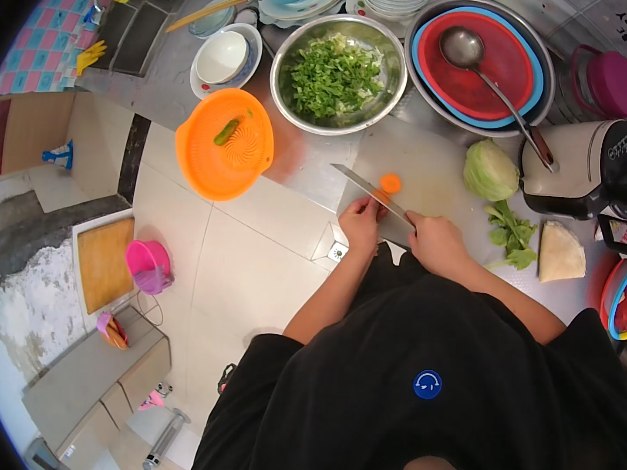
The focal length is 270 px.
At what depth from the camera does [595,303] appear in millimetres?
422

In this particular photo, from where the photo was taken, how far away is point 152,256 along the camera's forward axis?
5.400 ft

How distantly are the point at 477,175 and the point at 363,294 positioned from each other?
0.946 feet

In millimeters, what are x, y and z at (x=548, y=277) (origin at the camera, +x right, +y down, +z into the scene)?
(563, 102, 458)

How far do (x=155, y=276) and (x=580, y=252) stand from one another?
220.1cm

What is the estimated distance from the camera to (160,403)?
90.57 inches

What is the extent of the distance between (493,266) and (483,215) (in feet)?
0.408

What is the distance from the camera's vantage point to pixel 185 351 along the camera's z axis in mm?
2237

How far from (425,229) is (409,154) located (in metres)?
0.209

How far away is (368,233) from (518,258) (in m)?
0.371

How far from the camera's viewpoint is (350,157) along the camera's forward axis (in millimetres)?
534

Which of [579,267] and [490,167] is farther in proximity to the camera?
[579,267]

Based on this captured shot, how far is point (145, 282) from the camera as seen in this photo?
1.753 metres

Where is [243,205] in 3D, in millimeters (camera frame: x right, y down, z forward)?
(-414, -174, 1537)

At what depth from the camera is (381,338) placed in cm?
22.4

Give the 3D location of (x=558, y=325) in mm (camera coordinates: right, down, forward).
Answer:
(319, 123, 228)

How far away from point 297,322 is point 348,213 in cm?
22.3

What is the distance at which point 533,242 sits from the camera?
1.556 feet

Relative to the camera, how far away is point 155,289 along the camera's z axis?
171.9cm
